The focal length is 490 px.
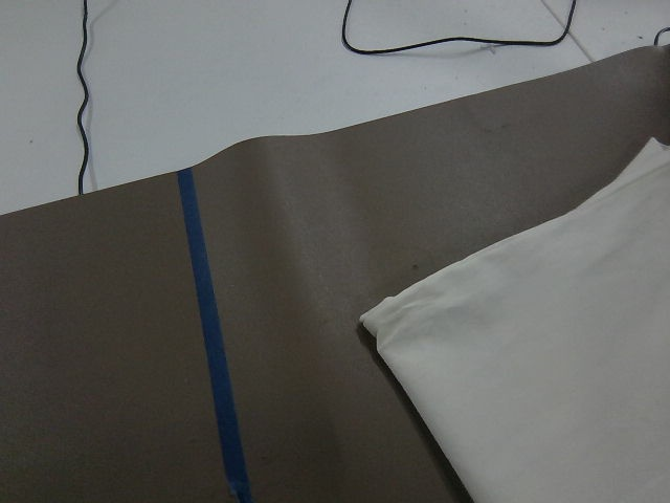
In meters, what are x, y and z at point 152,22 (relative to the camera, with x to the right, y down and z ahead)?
(-0.216, -0.274, 0.574)

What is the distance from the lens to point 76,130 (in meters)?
0.495

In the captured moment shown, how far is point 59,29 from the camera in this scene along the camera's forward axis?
1.889ft

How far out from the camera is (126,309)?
0.281 meters

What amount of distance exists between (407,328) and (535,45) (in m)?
0.410

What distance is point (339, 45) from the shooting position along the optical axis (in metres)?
0.538

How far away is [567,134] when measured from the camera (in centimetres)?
32.6

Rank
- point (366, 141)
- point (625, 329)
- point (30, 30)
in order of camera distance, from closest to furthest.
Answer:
point (625, 329)
point (366, 141)
point (30, 30)

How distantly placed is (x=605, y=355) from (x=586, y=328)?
0.054ft

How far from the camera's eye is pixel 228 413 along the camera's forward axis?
250 millimetres

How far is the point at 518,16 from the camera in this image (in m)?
0.546

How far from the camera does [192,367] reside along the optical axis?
0.862 ft

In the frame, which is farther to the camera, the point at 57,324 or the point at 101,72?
the point at 101,72

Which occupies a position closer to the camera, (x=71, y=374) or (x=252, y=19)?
(x=71, y=374)

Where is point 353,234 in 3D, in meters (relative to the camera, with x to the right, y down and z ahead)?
(0.011, -0.012, 0.298)

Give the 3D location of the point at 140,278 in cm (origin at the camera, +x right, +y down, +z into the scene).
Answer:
(-11.6, 1.4, 29.1)

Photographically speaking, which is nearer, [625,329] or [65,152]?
[625,329]

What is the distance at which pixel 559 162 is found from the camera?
0.316m

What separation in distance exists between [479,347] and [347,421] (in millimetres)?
81

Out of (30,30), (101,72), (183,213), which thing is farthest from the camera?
(30,30)

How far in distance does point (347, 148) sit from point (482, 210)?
9.9 cm

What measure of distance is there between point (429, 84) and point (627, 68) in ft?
0.634

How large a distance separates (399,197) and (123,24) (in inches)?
18.08
